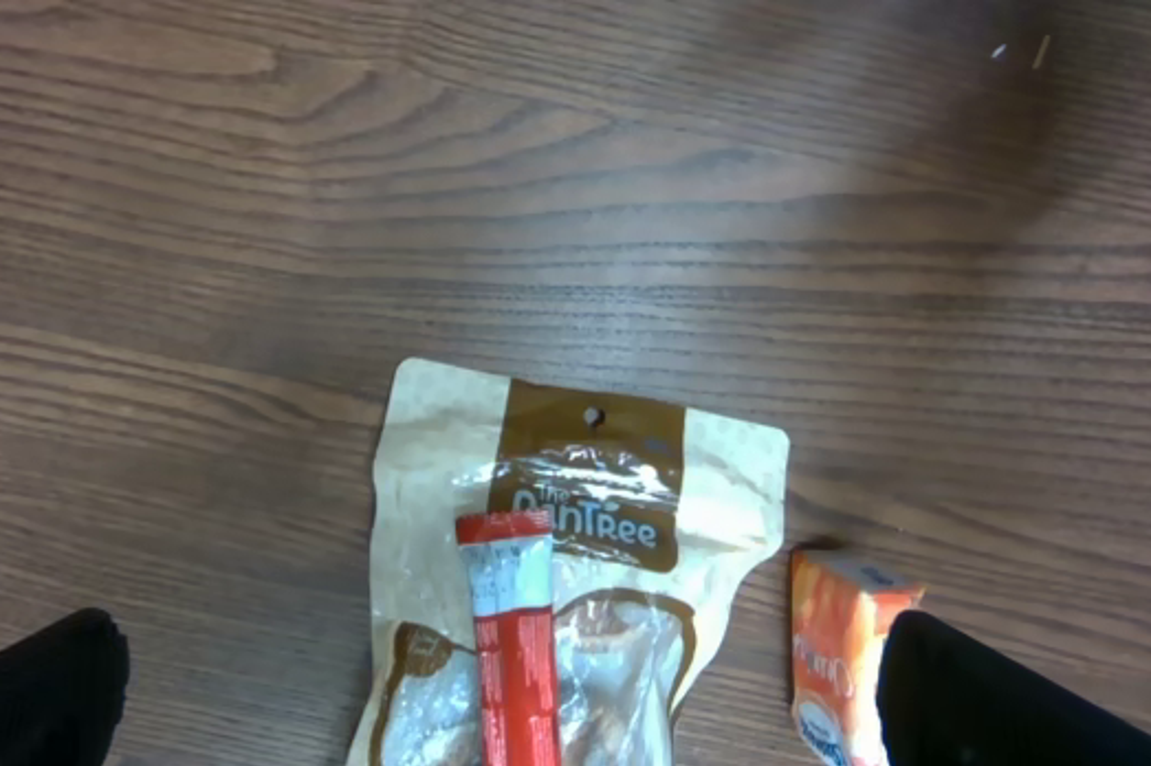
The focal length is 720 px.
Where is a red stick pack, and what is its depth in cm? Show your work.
Pixel: (509, 639)
Endpoints: (479, 654), (554, 650)
Span in the image = √((554 - 479)² + (654 - 650)²) = 75 px
Real span ≈ 2.7 cm
Depth = focal length × real span / span in the image = 720 × 2.7 / 75 = 25.9 cm
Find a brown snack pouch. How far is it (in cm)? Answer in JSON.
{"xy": [590, 496], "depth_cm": 26.0}
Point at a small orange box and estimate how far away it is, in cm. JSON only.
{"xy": [839, 659], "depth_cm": 24.4}
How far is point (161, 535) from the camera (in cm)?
28.0
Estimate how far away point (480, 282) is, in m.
0.276
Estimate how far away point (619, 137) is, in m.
0.274
